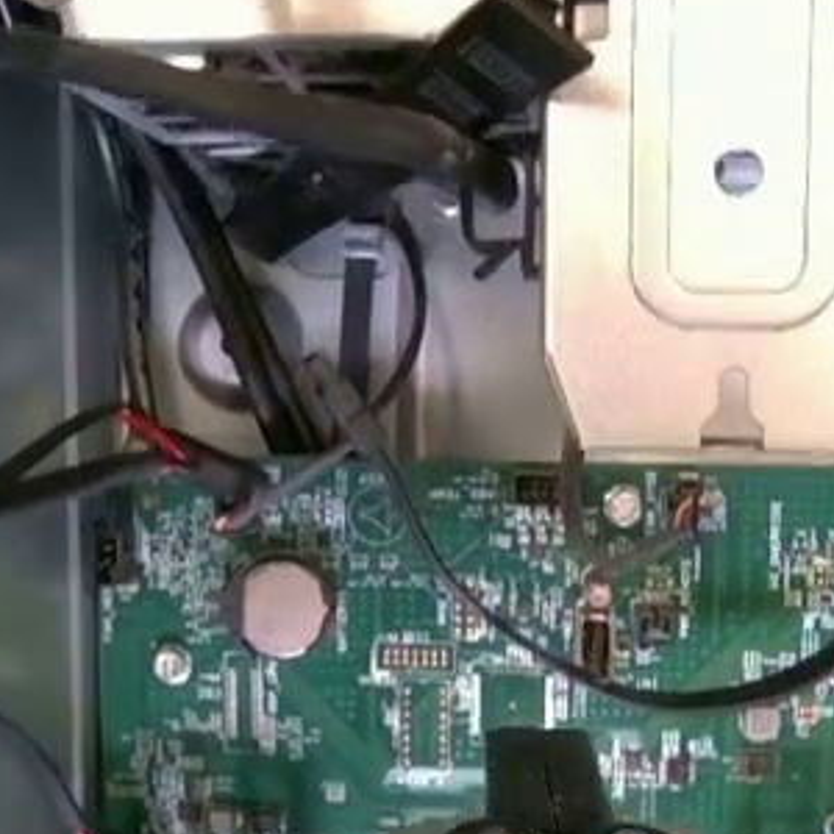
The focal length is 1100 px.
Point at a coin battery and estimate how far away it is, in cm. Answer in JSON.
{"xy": [282, 601], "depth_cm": 22.8}
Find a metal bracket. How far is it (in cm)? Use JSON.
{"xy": [738, 201], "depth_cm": 13.9}
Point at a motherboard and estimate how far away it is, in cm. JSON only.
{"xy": [818, 621], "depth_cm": 22.5}
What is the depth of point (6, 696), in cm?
20.0
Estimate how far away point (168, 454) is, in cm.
19.4
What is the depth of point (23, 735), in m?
0.20
